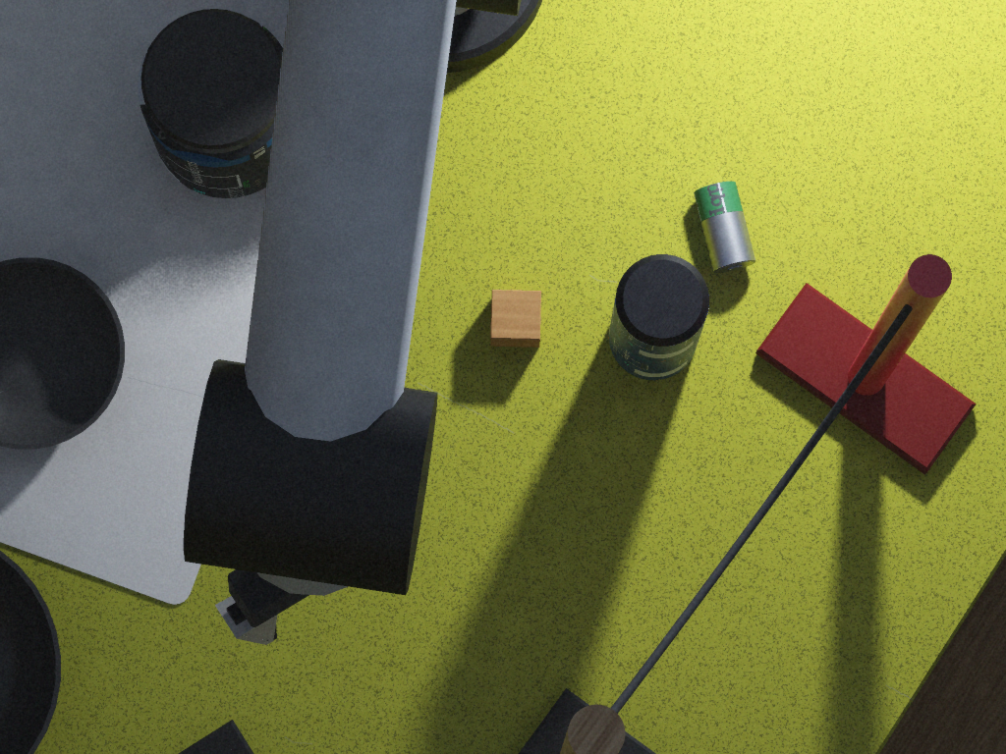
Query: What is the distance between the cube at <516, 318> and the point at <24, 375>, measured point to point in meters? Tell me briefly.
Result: Somewhere around 0.30 m.
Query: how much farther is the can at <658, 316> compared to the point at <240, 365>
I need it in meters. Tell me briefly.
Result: That's about 0.35 m.
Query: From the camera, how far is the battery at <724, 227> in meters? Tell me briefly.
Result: I'd estimate 2.31 m.
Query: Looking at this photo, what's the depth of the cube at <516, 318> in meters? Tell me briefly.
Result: 2.30 m or so.
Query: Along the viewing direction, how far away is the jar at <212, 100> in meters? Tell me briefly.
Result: 2.22 m, roughly.
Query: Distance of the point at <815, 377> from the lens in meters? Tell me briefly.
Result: Roughly 2.31 m.
